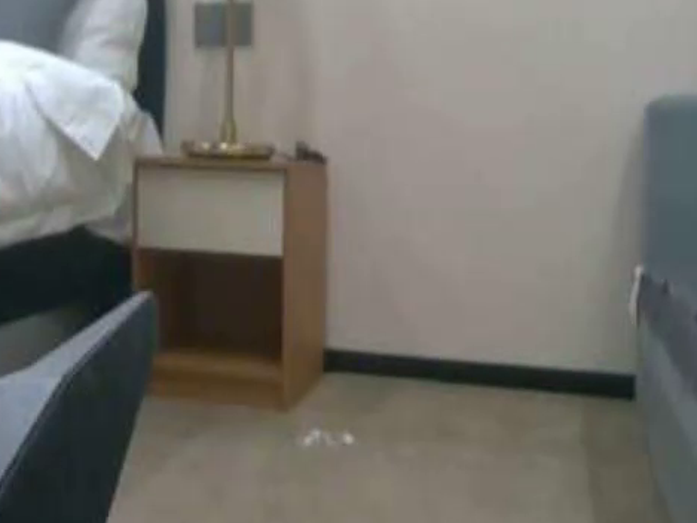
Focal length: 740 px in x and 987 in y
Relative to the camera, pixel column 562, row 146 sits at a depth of 6.0 feet.
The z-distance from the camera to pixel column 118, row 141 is 5.3 feet.
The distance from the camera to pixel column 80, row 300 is 5.7 feet.
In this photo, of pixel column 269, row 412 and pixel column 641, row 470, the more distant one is pixel column 269, row 412.
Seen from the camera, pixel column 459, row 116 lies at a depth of 6.2 feet.
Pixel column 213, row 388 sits 5.9 feet from the camera.
